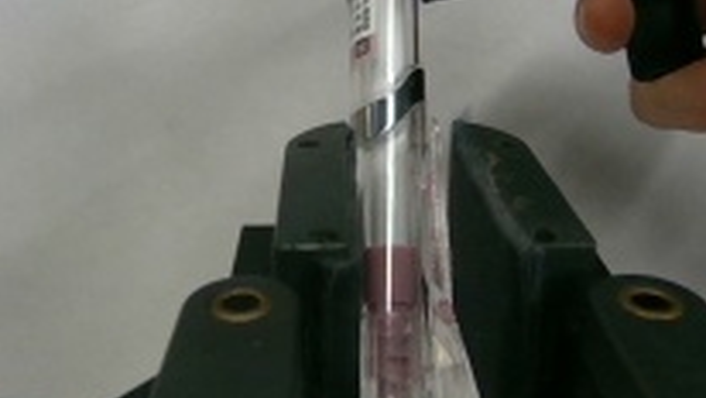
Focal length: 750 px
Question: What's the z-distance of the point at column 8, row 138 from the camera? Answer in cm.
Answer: 18.4 centimetres

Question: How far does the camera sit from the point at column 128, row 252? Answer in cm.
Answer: 17.8 centimetres

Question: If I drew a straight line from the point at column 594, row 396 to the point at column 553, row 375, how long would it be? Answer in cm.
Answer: 0.5 centimetres

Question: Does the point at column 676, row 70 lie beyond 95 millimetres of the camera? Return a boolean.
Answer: true

